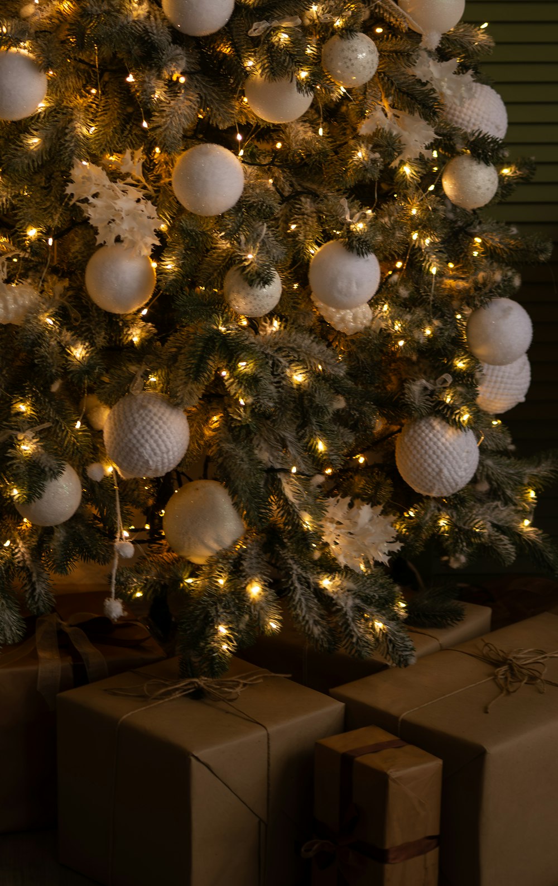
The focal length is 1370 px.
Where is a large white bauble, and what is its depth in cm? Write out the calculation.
Location: (145, 435)
Opposite edges: (105, 448), (187, 422)
Apparent size = sqrt((187 - 105)^2 + (448 - 422)^2) = 86 px
Physical size: about 9.6 cm
Distance from the camera = focal length * physical size / apparent size = 1370 * 9.6 / 86 = 152.9 cm
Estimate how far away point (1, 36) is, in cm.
146.4
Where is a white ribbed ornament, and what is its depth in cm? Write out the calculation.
Location: (436, 456)
Opposite edges: (397, 440), (474, 472)
Apparent size = sqrt((474 - 397)^2 + (472 - 440)^2) = 83 px
Physical size: about 10.3 cm
Distance from the camera = focal length * physical size / apparent size = 1370 * 10.3 / 83 = 170.0 cm
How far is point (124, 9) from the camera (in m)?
1.50
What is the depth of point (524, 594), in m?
1.99
